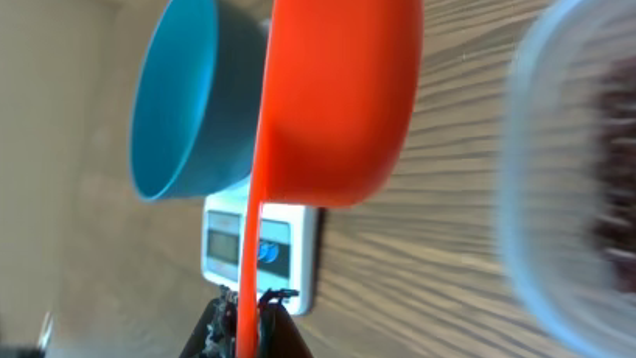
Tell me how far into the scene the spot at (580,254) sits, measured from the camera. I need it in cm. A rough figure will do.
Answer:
17
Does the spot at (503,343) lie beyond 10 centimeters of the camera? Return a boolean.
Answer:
True
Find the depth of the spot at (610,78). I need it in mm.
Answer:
176
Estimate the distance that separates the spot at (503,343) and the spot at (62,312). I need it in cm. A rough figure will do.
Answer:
91
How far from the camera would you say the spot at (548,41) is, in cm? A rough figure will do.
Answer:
16
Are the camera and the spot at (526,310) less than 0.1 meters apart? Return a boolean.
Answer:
False
